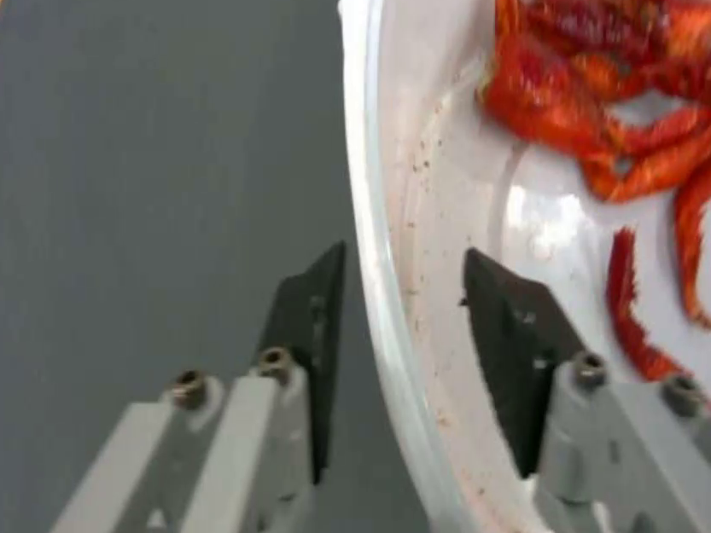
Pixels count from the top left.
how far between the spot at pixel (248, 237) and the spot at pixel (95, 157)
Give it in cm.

6.5 centimetres.

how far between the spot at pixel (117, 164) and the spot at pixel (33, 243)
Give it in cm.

3.5 centimetres.

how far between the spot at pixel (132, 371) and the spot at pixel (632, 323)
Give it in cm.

19.0 centimetres.

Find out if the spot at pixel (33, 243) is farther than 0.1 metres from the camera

Yes.

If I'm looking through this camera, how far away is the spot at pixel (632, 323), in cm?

16.3 centimetres.

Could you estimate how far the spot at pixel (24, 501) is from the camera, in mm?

129 millimetres.

